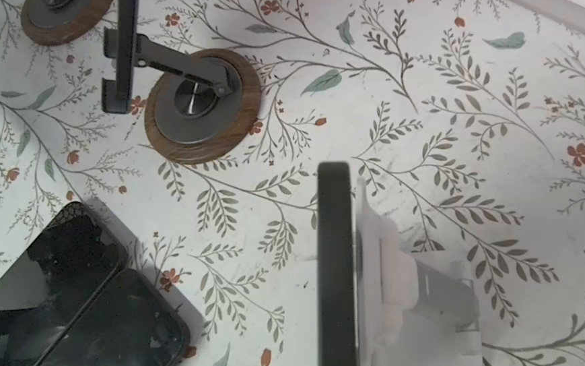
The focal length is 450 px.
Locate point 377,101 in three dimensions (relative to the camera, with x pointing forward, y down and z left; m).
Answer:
(0.315, -0.055, -0.062)

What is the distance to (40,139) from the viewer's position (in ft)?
1.309

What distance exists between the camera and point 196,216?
0.328 metres

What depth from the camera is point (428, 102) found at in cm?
30.2

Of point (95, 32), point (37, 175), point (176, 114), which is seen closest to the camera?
point (176, 114)

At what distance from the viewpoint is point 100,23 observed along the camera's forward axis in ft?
1.414

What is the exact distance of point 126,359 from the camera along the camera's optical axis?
0.294 m

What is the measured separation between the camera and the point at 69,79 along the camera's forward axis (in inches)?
16.34

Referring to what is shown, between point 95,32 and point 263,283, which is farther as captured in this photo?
point 95,32

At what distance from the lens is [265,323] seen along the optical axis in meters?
0.285

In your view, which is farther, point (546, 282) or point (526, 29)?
point (526, 29)

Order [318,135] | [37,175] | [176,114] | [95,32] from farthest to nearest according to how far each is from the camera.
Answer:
[95,32] → [37,175] → [176,114] → [318,135]

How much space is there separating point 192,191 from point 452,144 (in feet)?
0.606

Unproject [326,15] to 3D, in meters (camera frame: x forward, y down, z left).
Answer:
(0.356, -0.126, -0.029)

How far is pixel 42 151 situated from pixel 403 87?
293mm

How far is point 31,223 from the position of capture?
14.52 inches

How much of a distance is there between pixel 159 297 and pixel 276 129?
0.130 metres

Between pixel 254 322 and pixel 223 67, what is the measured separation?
17.2cm

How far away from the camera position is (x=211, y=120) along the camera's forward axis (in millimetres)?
339

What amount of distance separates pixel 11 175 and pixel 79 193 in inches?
2.76

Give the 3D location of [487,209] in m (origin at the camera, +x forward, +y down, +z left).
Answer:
(0.265, 0.015, -0.120)

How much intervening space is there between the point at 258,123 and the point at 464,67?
15.4cm

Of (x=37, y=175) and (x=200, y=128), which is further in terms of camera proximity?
(x=37, y=175)
